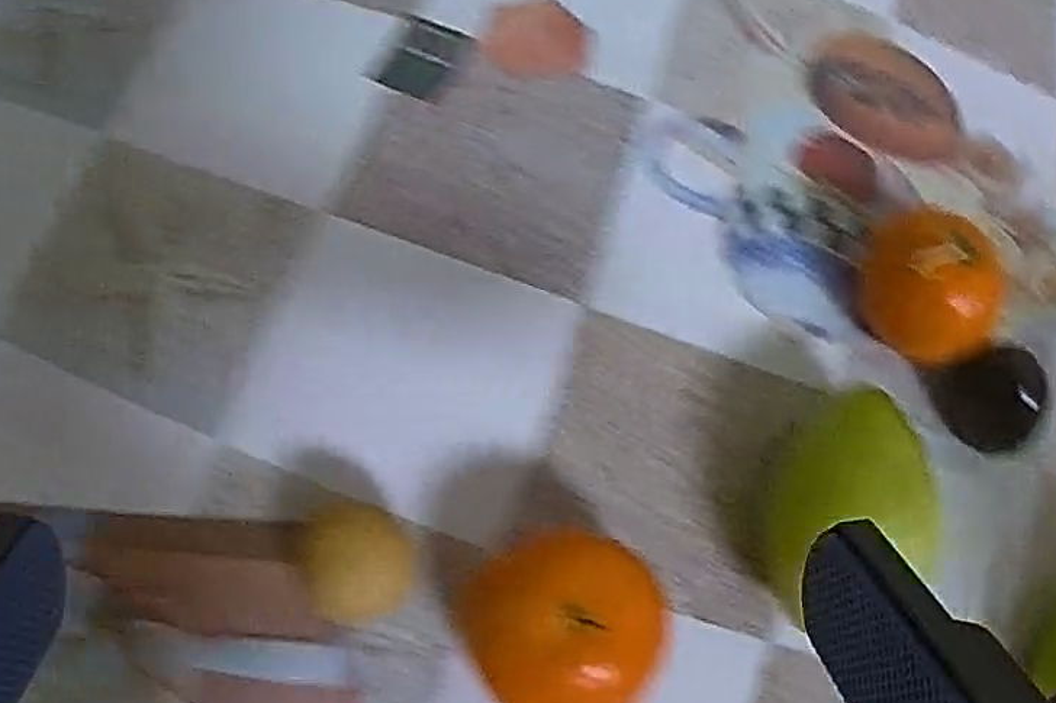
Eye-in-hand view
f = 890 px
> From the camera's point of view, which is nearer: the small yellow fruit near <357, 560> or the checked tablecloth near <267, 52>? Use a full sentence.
In this photo, of the small yellow fruit near <357, 560> and the checked tablecloth near <267, 52>, the one closer to the camera is the small yellow fruit.
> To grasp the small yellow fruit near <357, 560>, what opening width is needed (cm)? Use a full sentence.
The real-world width of the small yellow fruit near <357, 560> is close to 2.3 centimetres.
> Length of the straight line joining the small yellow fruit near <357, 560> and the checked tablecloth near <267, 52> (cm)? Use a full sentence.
The real-world distance between the small yellow fruit near <357, 560> and the checked tablecloth near <267, 52> is approximately 13.9 centimetres.
